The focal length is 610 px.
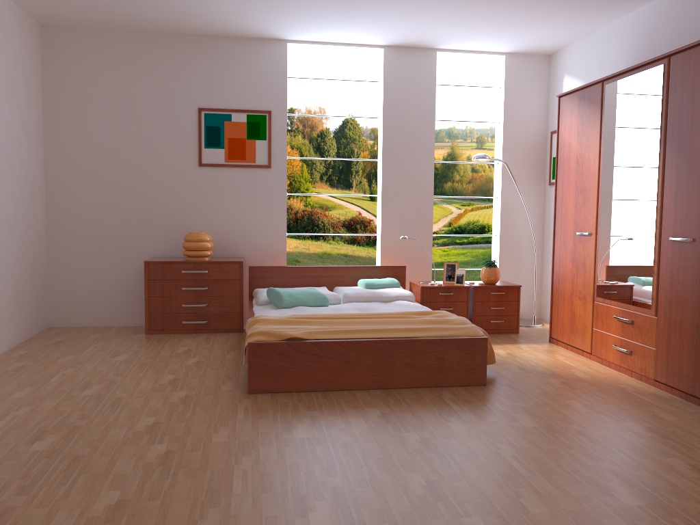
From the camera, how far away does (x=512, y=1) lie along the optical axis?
14.5 ft

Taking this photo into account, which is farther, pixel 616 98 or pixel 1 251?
pixel 1 251

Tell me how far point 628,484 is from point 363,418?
124cm

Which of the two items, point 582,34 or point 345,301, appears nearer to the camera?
point 345,301

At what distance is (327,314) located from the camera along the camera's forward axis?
4.12m

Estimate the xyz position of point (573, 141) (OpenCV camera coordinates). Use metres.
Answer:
(1.70, -0.91, 4.60)

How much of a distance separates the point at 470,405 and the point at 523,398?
1.16 ft

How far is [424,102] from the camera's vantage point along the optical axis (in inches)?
226

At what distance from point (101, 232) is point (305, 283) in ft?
6.08

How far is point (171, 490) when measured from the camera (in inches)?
88.0

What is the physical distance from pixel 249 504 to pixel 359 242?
5845 mm

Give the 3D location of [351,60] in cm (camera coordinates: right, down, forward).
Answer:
(2, -255, 766)

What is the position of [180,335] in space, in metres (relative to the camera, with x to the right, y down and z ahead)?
(-1.42, 0.61, 5.07)

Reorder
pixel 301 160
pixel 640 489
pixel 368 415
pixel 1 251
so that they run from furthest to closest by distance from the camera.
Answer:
1. pixel 301 160
2. pixel 1 251
3. pixel 368 415
4. pixel 640 489

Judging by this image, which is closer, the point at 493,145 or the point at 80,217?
the point at 80,217

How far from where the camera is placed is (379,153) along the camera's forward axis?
5.84m

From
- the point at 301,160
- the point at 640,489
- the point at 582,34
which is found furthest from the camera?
the point at 301,160

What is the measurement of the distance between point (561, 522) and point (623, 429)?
109cm

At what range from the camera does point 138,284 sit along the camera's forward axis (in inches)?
214

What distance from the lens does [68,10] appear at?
4753mm

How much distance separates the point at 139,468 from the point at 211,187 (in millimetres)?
3425

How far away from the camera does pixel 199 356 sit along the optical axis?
4.33 m

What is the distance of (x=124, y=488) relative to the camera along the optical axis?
2246 mm
